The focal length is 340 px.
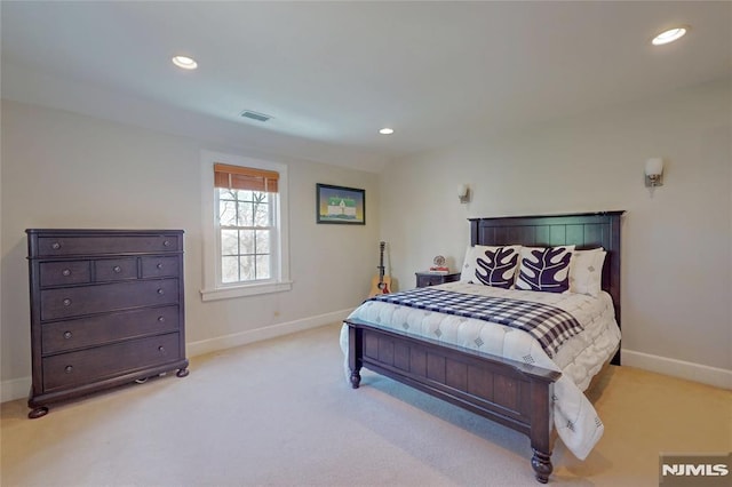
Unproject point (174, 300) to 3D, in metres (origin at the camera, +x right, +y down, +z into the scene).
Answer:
(-1.72, 0.51, 3.01)

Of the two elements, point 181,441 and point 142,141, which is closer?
point 181,441

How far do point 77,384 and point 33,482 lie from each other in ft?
3.08

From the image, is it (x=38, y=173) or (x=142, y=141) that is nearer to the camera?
(x=38, y=173)

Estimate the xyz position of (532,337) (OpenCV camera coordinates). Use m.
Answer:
(0.96, 0.54, 1.93)

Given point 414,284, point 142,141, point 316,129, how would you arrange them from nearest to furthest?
point 142,141
point 316,129
point 414,284

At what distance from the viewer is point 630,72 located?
2.57 meters

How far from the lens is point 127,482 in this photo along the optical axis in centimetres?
172

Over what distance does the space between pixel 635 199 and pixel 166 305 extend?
14.5 feet

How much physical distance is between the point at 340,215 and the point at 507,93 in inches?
109

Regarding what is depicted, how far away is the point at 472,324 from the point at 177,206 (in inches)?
120

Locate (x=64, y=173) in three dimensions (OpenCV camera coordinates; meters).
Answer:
(-2.53, -0.59, 2.82)

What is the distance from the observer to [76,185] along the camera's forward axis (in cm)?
287

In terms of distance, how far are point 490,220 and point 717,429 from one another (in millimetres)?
2554

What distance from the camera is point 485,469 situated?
181 cm

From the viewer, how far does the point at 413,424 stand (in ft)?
7.37

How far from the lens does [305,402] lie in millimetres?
2533

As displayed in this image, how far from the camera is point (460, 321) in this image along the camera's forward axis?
226 centimetres

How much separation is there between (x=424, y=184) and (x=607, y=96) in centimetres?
233

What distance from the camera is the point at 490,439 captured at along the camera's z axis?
2.08 meters

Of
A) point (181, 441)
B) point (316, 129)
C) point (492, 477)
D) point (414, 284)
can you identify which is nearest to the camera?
point (492, 477)

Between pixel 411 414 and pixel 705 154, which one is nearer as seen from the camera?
pixel 411 414

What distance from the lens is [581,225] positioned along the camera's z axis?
3.40m
